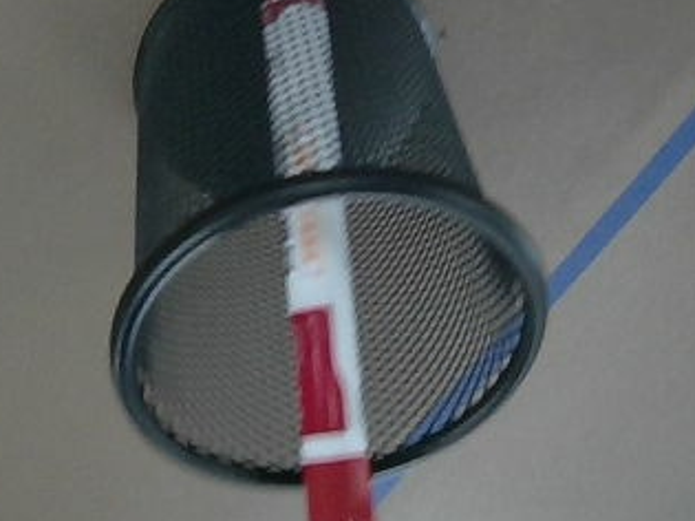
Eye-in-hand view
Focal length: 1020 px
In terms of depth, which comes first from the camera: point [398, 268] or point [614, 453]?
Point [398, 268]
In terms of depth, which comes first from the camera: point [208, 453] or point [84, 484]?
Point [208, 453]
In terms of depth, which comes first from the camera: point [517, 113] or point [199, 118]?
Point [199, 118]
